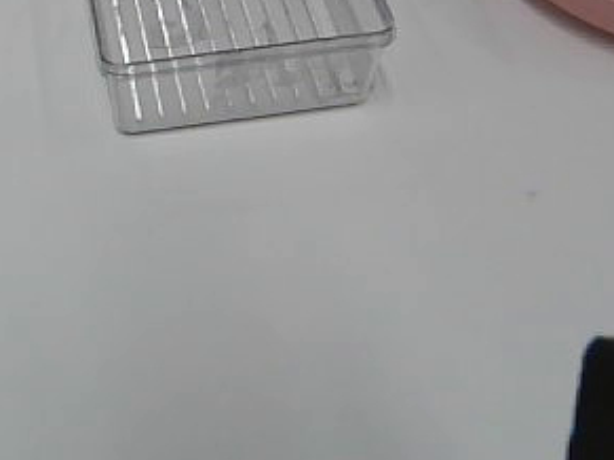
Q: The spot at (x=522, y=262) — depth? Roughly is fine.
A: 18 inches
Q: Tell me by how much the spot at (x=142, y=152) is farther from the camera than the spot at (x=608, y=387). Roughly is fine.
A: 14 inches
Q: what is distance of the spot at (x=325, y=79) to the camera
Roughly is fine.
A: 19 inches
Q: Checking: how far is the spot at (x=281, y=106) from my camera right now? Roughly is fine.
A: 19 inches
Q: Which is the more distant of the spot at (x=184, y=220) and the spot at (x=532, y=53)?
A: the spot at (x=532, y=53)
